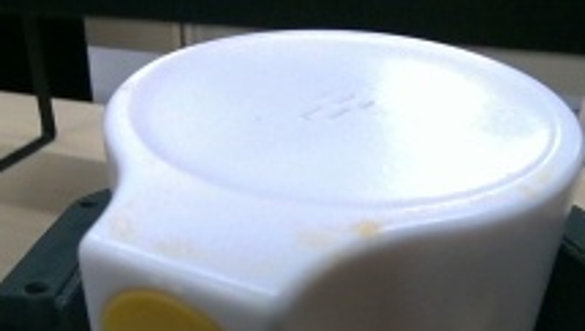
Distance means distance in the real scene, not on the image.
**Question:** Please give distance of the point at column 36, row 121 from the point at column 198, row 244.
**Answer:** 21.5 in

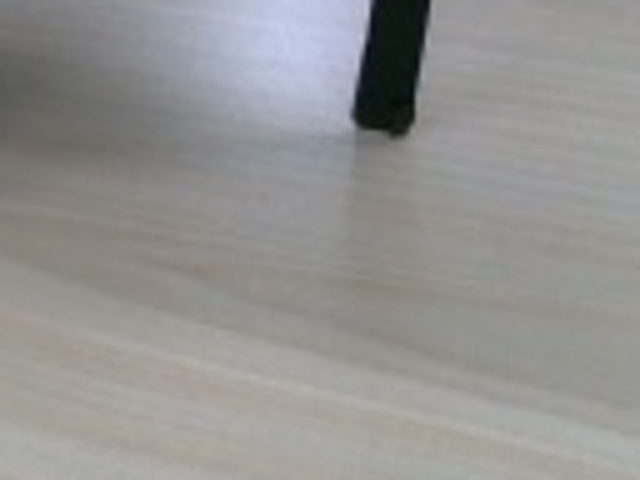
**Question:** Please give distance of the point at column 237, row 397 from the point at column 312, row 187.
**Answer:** 3.5 in

